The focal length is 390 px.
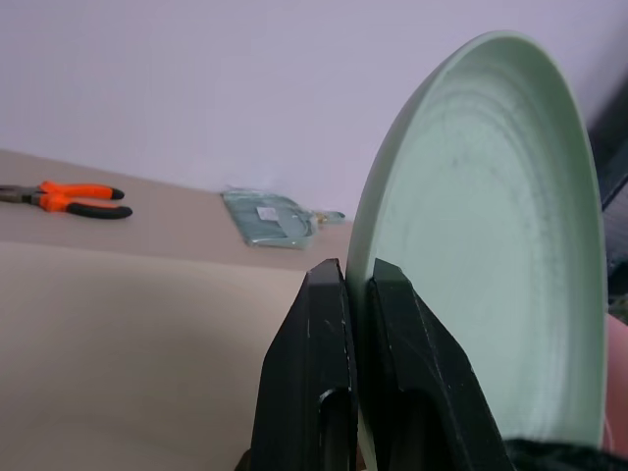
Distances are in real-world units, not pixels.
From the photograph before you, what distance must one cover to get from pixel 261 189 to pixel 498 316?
57.6 cm

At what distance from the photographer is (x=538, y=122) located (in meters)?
0.174

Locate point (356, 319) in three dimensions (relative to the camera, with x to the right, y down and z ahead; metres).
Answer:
(0.009, 0.017, 0.080)

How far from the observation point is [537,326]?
198mm

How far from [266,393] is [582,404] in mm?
196

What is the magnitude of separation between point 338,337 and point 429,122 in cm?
9.1

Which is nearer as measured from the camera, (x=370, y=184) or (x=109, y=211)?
(x=370, y=184)

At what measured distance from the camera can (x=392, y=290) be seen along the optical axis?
0.076 m

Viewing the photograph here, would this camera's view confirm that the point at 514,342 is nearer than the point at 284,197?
Yes

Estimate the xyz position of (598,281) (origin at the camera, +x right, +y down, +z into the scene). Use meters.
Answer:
(0.153, 0.024, 0.207)

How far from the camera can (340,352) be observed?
0.063 m

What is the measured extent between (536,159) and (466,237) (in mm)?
66

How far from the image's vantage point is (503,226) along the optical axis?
17.4 centimetres

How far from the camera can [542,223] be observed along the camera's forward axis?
0.196 metres

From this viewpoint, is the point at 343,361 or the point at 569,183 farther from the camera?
the point at 569,183

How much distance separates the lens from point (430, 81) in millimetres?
107

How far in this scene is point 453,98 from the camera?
135 millimetres

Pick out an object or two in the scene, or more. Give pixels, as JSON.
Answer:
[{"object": "clear packet", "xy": [270, 217]}]
